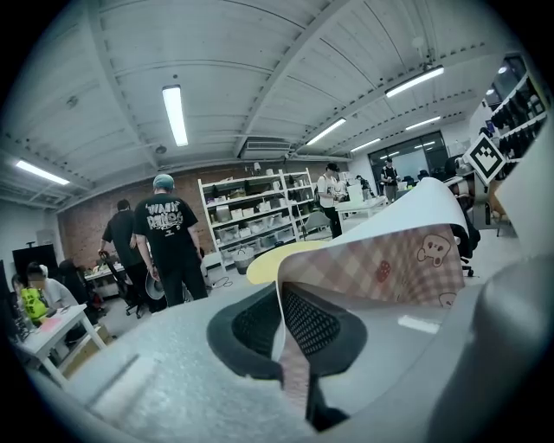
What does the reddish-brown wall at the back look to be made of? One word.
Brick
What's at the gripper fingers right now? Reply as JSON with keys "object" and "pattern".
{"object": "flexible sheet, possibly cloth or a mat", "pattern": "pink and white checks with cartoon drawings"}
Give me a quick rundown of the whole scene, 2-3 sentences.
A wide fisheye view of a workshop or office with a white ceiling, strip lights and several people around. The dark gripper fingers are at a checked, patterned sheet over a pale tabletop, with part of a yellow item behind it. White shelving full of bins and desks fill the background.
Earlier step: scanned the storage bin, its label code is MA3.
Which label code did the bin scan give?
Bin code MA3
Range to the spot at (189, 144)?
around 2.30 metres
